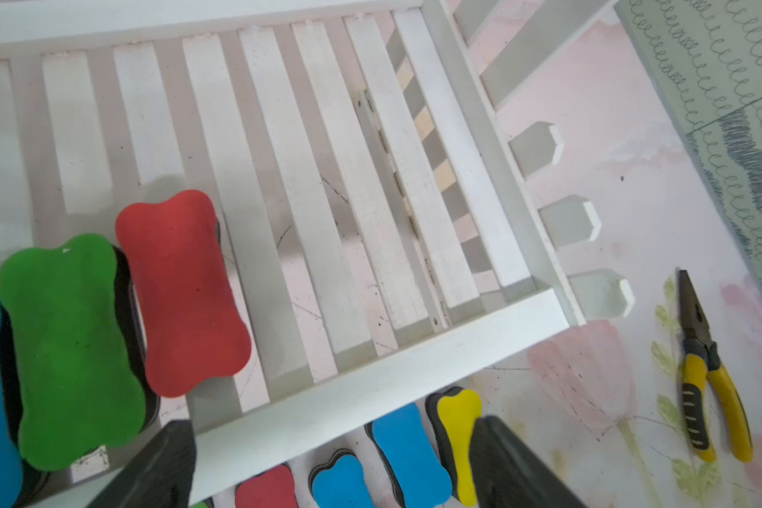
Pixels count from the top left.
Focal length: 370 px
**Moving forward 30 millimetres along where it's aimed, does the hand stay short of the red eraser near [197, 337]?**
yes

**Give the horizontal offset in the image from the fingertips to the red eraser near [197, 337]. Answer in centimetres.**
Roughly 5.0 centimetres left for the red eraser near [197, 337].

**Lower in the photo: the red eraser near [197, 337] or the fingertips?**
In the photo, the fingertips appear lower than the red eraser near [197, 337].

